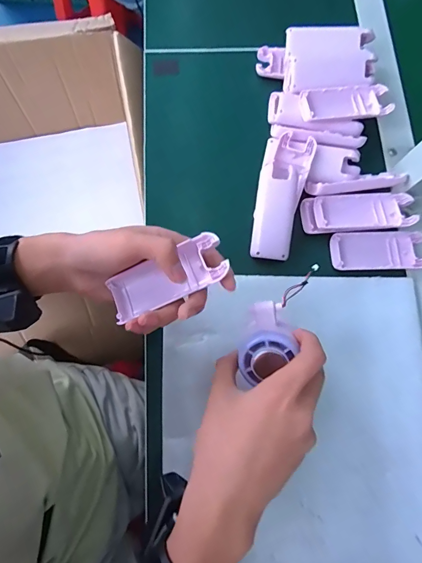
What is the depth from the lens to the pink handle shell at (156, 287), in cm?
30.3
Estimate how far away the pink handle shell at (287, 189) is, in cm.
40.7
